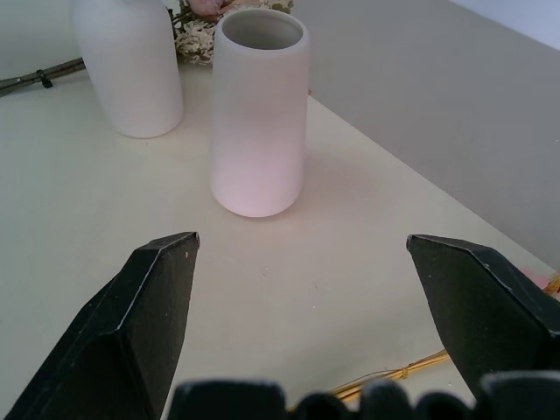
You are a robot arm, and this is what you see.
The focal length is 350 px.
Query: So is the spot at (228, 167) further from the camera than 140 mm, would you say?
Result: Yep
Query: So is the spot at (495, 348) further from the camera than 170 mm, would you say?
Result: Nope
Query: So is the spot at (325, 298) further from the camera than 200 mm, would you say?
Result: Yep
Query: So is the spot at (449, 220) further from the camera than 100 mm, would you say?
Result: Yep
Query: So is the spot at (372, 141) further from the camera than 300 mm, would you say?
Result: Yep
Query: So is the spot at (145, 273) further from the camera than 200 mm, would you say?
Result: Nope
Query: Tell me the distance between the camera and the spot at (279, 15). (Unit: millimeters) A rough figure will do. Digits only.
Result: 217
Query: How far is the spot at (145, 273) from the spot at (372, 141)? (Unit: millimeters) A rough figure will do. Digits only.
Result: 340
